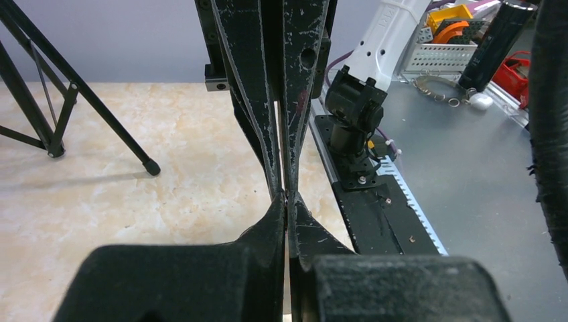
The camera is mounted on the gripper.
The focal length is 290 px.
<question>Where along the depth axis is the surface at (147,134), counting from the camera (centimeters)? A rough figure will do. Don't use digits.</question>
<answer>fifty-two centimetres</answer>
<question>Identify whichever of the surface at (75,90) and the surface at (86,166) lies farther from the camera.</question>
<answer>the surface at (86,166)</answer>
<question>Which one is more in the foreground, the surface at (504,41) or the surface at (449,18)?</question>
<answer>the surface at (504,41)</answer>
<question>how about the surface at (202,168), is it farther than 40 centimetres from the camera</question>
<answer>yes</answer>
